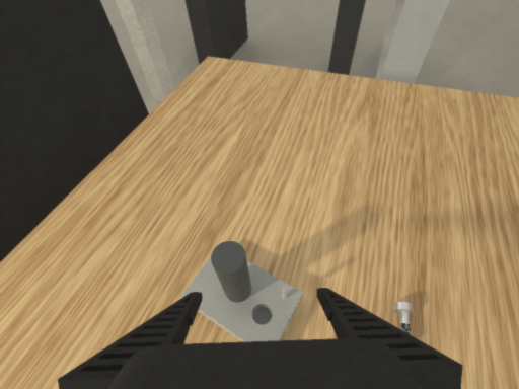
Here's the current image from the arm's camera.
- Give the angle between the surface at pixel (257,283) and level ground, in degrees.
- ~0°.
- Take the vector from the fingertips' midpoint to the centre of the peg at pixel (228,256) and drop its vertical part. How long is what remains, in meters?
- ~0.041 meters.
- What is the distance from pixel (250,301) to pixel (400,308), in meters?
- ~0.130 meters.
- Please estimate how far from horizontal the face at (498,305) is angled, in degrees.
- ~0°.
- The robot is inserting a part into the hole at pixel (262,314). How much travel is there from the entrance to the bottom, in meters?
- ~0.011 meters.
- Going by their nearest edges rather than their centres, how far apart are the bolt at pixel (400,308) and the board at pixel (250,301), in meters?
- ~0.080 meters.
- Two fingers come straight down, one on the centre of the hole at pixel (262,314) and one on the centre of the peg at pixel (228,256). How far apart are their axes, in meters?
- ~0.031 meters.
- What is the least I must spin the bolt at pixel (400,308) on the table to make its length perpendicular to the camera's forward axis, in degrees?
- ~79°.
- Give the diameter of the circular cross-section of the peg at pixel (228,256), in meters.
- ~0.025 meters.
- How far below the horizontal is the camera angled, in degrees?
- ~52°.
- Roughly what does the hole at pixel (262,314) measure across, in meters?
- ~0.017 meters.
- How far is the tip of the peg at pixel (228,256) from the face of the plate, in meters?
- ~0.067 meters.
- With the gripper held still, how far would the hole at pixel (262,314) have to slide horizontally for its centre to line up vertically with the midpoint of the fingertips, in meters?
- ~0.011 meters.
